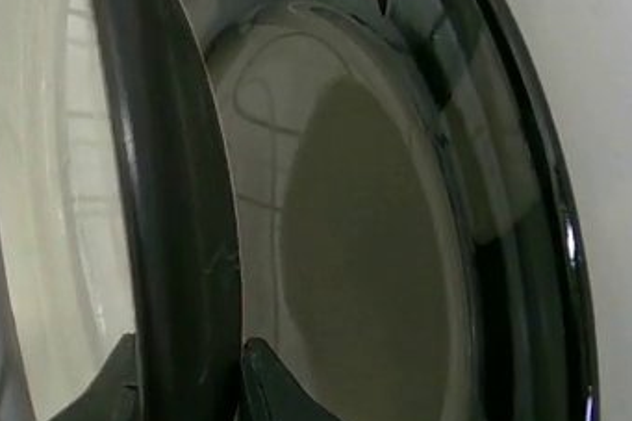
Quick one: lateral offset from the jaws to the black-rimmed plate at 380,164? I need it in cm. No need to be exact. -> right by 4
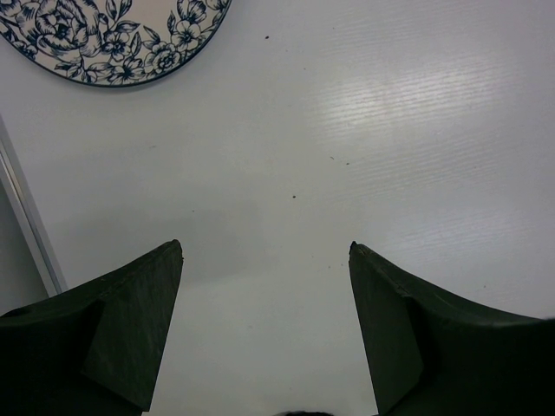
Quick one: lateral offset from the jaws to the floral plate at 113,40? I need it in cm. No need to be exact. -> left by 13
